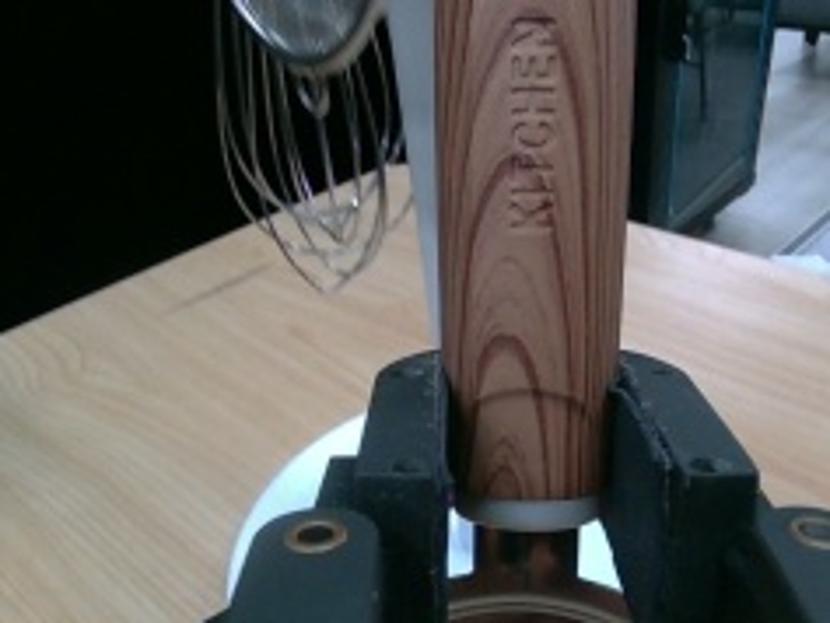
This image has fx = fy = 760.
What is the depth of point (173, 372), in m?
0.45
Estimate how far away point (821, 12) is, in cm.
280.7
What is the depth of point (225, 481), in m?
0.37
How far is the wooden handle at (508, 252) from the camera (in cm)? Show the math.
Physical size ~ 2.3 cm
Opposite edges: (437, 251), (619, 254)
Apparent size = sqrt((619 - 437)**2 + (254 - 251)**2) = 182 px
Distance = focal length * physical size / apparent size = 760 * 2.3 / 182 = 9.6 cm
